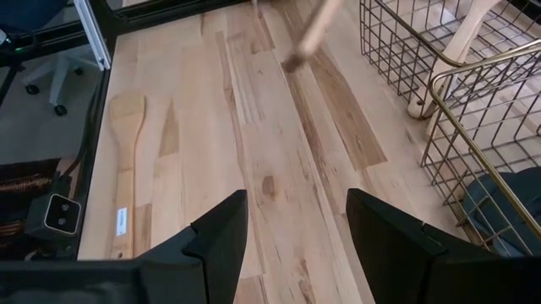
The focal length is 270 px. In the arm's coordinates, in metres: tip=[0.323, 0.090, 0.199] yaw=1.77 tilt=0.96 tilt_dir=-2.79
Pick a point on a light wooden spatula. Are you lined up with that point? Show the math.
Light wooden spatula: pixel (459, 45)
Where the gripper would land if lowered straight down: (327, 281)
Offset right in the image ~ 0.209 m
Offset up in the image ~ 0.284 m
Image right, in the arm's axes = (cos(yaw), sin(yaw)) = (cos(1.77), sin(1.77)) = (-0.198, 0.980)
Image up, in the arm's axes = (-sin(yaw), cos(yaw)) = (-0.980, -0.198)
Move = offset right * image right + offset up * image up = 0.209 * (-0.198, 0.980) + 0.284 * (-0.980, -0.198) = (-0.320, 0.149) m
Target = tip + move = (0.323, 0.090) + (-0.320, 0.149) = (0.003, 0.239) m
Length of the move = sqrt((-0.320)**2 + 0.149**2) = 0.353 m
Lined up (within 0.02 m)? 0.353 >= 0.02, so no
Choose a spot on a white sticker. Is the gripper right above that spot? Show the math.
White sticker: pixel (122, 211)
Where the gripper would land if lowered straight down: (327, 281)
Offset right in the image ~ -0.254 m
Offset up in the image ~ 0.086 m
Image right, in the arm's axes = (cos(yaw), sin(yaw)) = (cos(1.77), sin(1.77)) = (-0.198, 0.980)
Image up, in the arm's axes = (-sin(yaw), cos(yaw)) = (-0.980, -0.198)
Move = offset right * image right + offset up * image up = -0.254 * (-0.198, 0.980) + 0.086 * (-0.980, -0.198) = (-0.034, -0.266) m
Target = tip + move = (0.323, 0.090) + (-0.034, -0.266) = (0.289, -0.176) m
Length of the move = sqrt((-0.034)**2 + (-0.266)**2) = 0.268 m
Lined up (within 0.02 m)? 0.268 >= 0.02, so no
